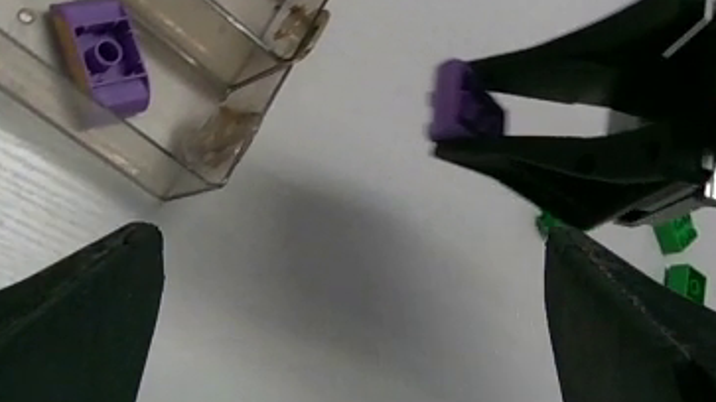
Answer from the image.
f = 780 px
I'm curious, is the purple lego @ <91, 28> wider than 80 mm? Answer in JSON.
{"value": false}
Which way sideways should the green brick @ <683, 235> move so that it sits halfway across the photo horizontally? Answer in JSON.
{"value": "left"}
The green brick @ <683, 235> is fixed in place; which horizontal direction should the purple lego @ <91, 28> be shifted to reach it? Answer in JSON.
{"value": "right"}
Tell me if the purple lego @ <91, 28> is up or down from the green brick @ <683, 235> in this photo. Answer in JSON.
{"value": "up"}
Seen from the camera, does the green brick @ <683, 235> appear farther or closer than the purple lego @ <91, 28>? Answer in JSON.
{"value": "farther"}
